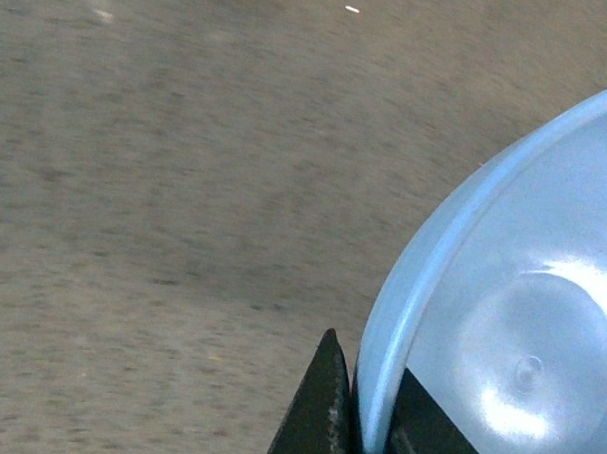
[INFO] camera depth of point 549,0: 17.3 in
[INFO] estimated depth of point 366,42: 13.6 in
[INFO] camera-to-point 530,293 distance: 5.7 in
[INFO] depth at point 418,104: 13.6 in
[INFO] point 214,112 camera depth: 11.2 in
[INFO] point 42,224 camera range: 9.2 in
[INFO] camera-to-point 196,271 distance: 10.0 in
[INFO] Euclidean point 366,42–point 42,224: 9.1 in
